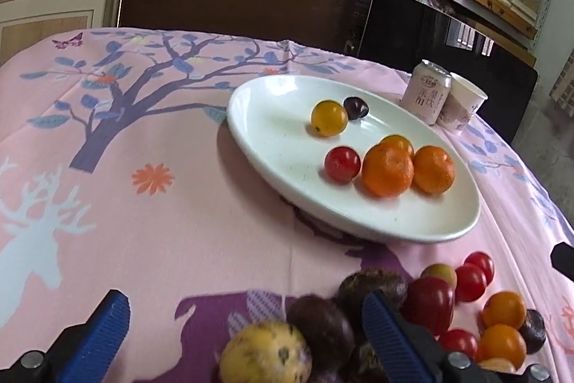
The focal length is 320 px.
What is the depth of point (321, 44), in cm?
105.8
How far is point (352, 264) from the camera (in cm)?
20.9
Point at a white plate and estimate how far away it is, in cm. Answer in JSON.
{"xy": [269, 111], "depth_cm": 31.7}
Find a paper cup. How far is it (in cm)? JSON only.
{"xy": [465, 99], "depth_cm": 38.4}
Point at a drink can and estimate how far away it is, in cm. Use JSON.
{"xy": [427, 90], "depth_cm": 39.2}
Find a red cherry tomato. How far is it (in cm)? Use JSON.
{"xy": [341, 160], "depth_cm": 24.3}
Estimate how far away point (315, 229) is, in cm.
22.6
